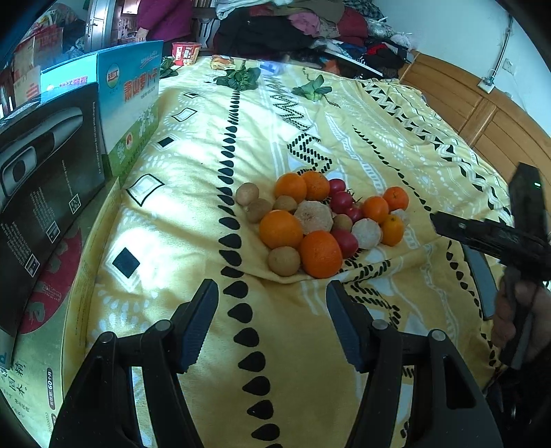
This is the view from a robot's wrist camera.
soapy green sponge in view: No.
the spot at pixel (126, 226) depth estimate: 14.7 centimetres.
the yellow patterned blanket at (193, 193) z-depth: 18.8 centimetres.
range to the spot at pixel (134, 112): 17.9 centimetres.
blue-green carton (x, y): (134, 110)
